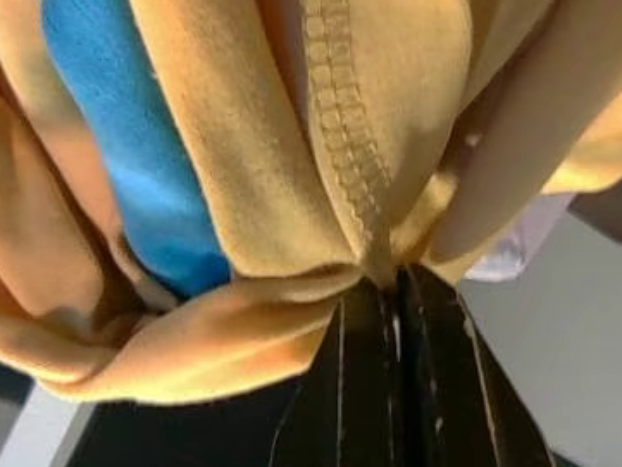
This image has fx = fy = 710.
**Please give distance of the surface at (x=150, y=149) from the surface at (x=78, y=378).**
approx. 2.1 inches

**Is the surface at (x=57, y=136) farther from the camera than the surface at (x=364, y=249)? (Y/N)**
Y

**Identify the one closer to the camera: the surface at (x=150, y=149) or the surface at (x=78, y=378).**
the surface at (x=150, y=149)

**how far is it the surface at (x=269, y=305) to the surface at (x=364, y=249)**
approx. 0.9 inches

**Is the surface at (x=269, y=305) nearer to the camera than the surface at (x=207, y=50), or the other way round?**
the surface at (x=207, y=50)

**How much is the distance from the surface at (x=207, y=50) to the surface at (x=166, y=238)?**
approx. 2.0 inches

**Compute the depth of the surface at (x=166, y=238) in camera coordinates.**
approx. 4.6 inches

